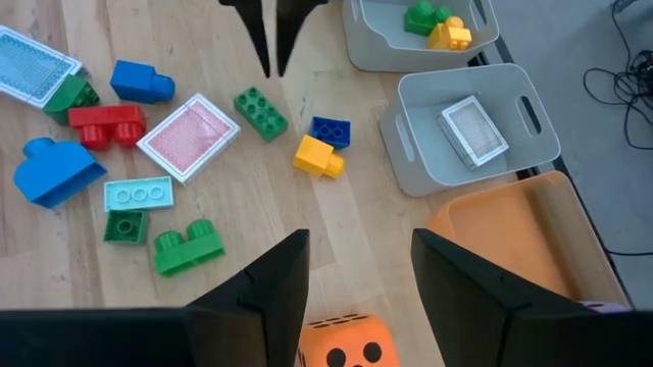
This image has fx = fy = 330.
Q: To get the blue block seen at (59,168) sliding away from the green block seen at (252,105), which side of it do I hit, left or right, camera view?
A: Right
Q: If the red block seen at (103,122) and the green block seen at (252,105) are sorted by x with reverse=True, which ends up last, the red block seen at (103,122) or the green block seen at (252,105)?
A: The red block
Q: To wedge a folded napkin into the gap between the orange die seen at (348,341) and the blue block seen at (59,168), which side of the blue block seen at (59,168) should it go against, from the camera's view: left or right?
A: Right
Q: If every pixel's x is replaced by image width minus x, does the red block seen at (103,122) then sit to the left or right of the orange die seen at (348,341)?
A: Right
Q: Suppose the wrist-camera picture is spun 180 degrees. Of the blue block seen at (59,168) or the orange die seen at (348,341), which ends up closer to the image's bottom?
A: The blue block
